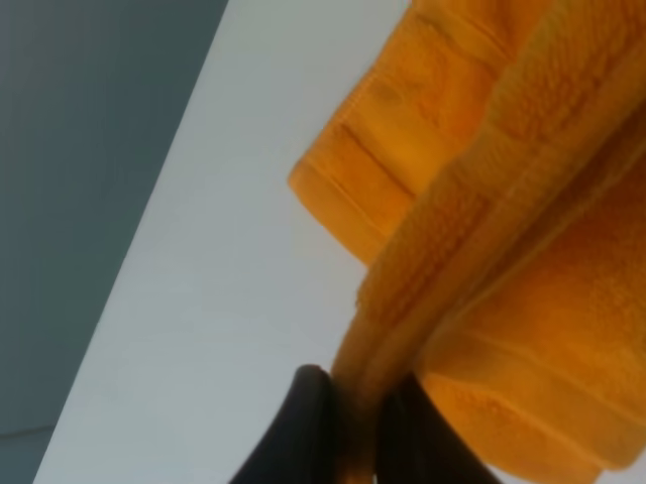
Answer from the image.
So how far away from us is the spot at pixel (108, 445) in this picture (centimetres)? Roughly is fine. Use a full sentence.
Answer:
The depth of the spot at pixel (108, 445) is 36 centimetres.
So how far away from us is the spot at pixel (26, 297) in this picture (centimetres)? Roughly is fine. Use a full sentence.
Answer:
The depth of the spot at pixel (26, 297) is 47 centimetres.
So how far away from us is the spot at pixel (320, 39) in this picture (centimetres)? Roughly is fine. Use a full sentence.
Answer:
The depth of the spot at pixel (320, 39) is 30 centimetres.
So how far away from us is the spot at pixel (264, 162) in this picture (centimetres)? Roughly is fine. Use a full sentence.
Answer:
The depth of the spot at pixel (264, 162) is 32 centimetres.
So how far away from us is the spot at pixel (136, 80) in this picture (centimetres)? Roughly is fine. Use a full sentence.
Answer:
The depth of the spot at pixel (136, 80) is 39 centimetres.
So how far away from us is the spot at pixel (99, 20) in this picture (centimetres)? Roughly is fine. Use a full sentence.
Answer:
The depth of the spot at pixel (99, 20) is 39 centimetres.
Now find how far the spot at pixel (26, 297) is from the spot at pixel (320, 39). In centimetres, please. Roughly is fine. Use a full sentence.
Answer:
The distance from the spot at pixel (320, 39) to the spot at pixel (26, 297) is 31 centimetres.
Need depth of the spot at pixel (60, 16) from the camera. In centimetres, please. Roughly is fine. Use a full sentence.
Answer:
The spot at pixel (60, 16) sits 40 centimetres from the camera.
